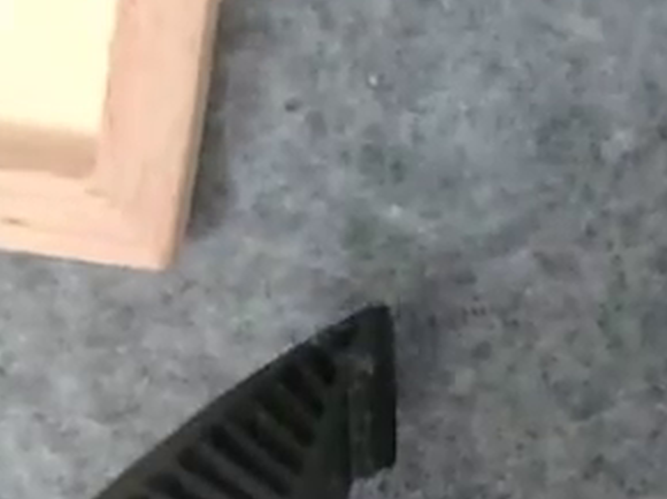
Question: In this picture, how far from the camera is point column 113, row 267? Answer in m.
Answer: 0.127

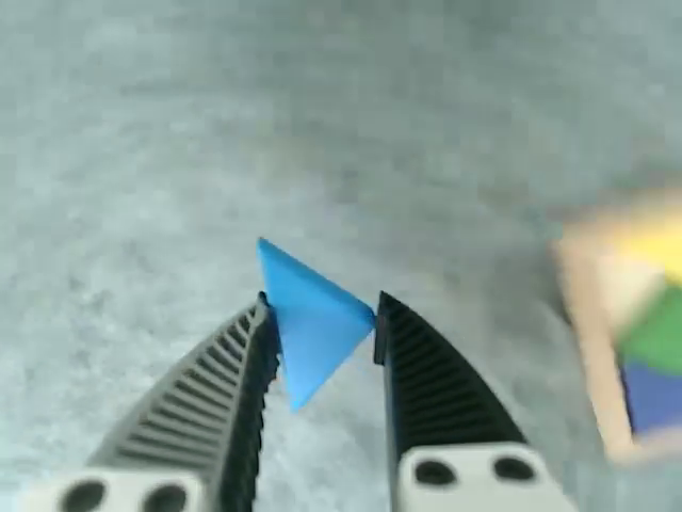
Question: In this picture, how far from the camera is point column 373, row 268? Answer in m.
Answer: 0.164

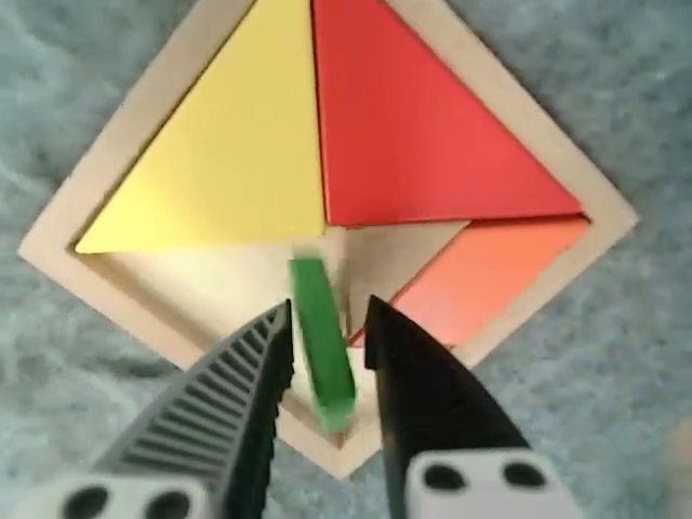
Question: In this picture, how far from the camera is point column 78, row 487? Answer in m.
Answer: 0.070

